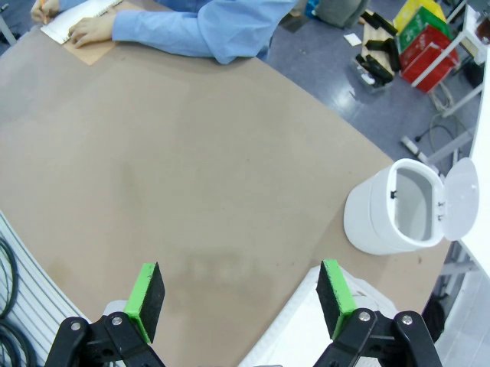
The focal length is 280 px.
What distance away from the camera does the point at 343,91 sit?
1705mm

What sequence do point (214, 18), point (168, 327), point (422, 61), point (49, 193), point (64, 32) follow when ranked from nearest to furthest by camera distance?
point (168, 327)
point (49, 193)
point (214, 18)
point (64, 32)
point (422, 61)

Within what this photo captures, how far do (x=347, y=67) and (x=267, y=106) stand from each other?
160.5 centimetres

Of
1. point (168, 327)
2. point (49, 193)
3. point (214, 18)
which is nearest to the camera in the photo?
point (168, 327)

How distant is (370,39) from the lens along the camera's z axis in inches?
73.62

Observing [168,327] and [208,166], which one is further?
[208,166]

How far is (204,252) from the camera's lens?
0.44 m

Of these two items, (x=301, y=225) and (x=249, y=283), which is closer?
(x=249, y=283)

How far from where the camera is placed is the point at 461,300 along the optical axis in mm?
1265

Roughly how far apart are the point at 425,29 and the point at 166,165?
217.6 centimetres

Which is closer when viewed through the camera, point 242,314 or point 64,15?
point 242,314

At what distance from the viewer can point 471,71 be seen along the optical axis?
6.694 feet

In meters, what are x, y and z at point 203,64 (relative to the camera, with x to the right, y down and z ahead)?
(-0.089, -0.262, 0.537)

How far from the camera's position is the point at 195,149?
482 millimetres

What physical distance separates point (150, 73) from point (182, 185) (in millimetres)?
254

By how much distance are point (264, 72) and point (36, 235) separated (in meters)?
0.55

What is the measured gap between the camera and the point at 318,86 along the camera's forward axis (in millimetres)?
1685

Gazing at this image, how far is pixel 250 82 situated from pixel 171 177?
0.25 metres

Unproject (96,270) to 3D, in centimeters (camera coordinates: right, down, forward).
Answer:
(-24.8, 13.3, 40.1)

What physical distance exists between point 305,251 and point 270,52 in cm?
162.6

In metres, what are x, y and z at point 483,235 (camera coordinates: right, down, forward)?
(0.631, 0.121, 0.536)

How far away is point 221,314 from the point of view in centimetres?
41.2

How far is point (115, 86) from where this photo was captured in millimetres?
497
